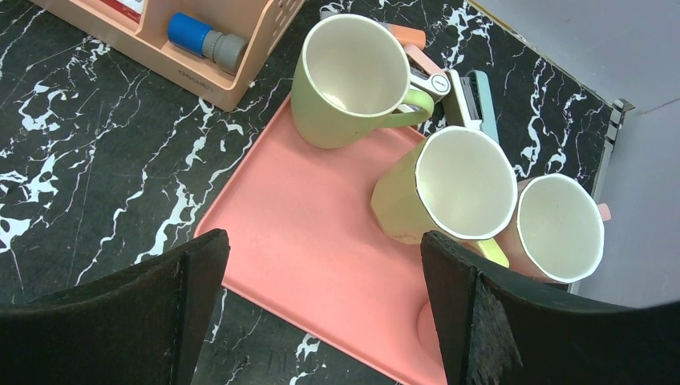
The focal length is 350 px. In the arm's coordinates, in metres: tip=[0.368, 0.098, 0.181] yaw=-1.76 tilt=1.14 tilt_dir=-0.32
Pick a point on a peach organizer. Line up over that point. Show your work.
Peach organizer: at (103, 24)
Spot straight below the gripper: (279, 262)
Error right in the image: about -0.149 m
Error up in the image: about 0.180 m
Image right, in the arm's axes = (cos(yaw), sin(yaw)) = (cos(-1.76), sin(-1.76)) = (-0.188, -0.982)
Image up, in the arm's axes = (-sin(yaw), cos(yaw)) = (0.982, -0.188)
Move = error right * image right + error up * image up = -0.149 * (-0.188, -0.982) + 0.180 * (0.982, -0.188) = (0.205, 0.112) m
Goal = tip + move = (0.368, 0.098) + (0.205, 0.112) = (0.573, 0.210) m
Length of the move = sqrt(0.205^2 + 0.112^2) = 0.234 m
Already lined up (within 0.02 m)? 0.234 >= 0.02, so no
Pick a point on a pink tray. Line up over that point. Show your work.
Pink tray: at (319, 268)
Spot straight below the gripper: (279, 262)
Error right in the image: about 0.035 m
Error up in the image: about -0.004 m
Image right, in the arm's axes = (cos(yaw), sin(yaw)) = (cos(-1.76), sin(-1.76)) = (-0.188, -0.982)
Image up, in the arm's axes = (-sin(yaw), cos(yaw)) = (0.982, -0.188)
Move = error right * image right + error up * image up = 0.035 * (-0.188, -0.982) + (-0.004) * (0.982, -0.188) = (-0.011, -0.034) m
Goal = tip + move = (0.368, 0.098) + (-0.011, -0.034) = (0.357, 0.064) m
Length of the move = sqrt((-0.011)^2 + (-0.034)^2) = 0.036 m
Already lined up (within 0.02 m)? 0.036 >= 0.02, so no
